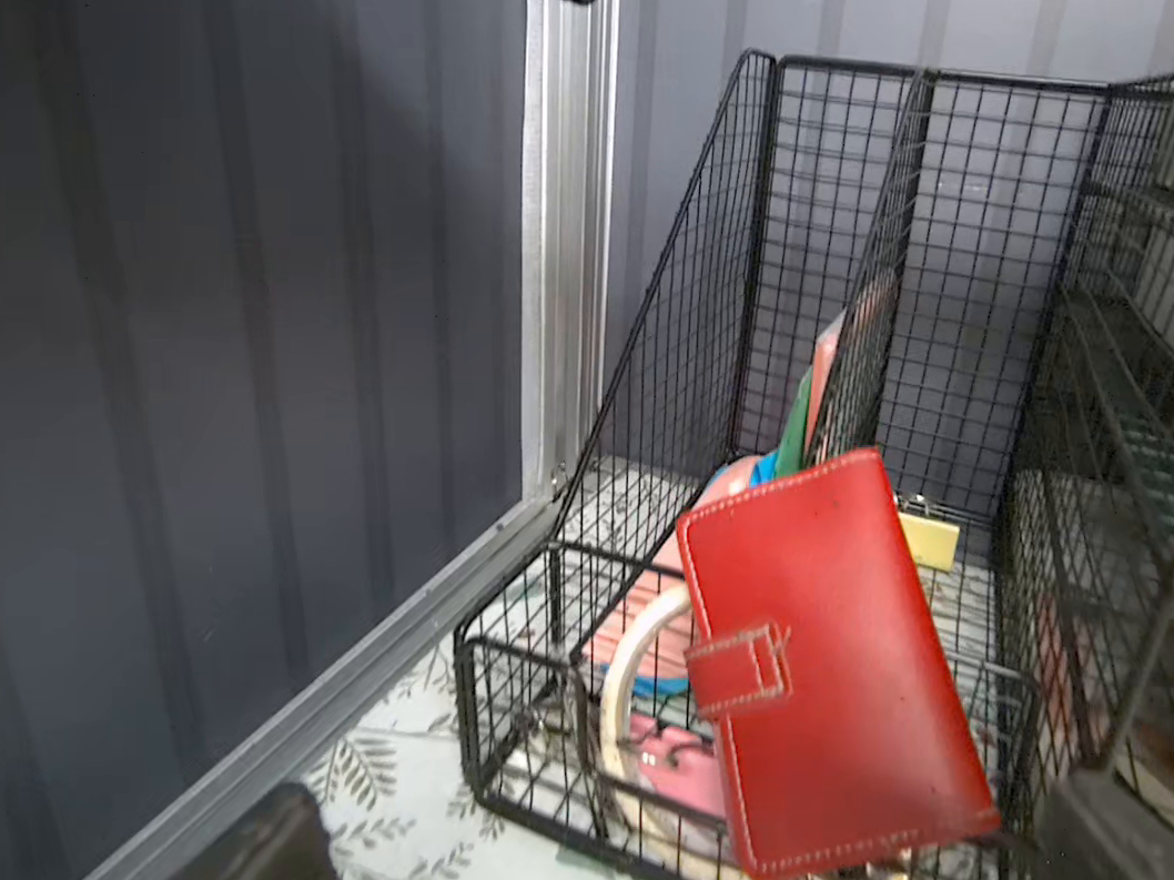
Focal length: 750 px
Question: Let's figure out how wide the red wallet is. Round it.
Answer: ~7 cm

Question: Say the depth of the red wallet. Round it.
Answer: ~22 cm

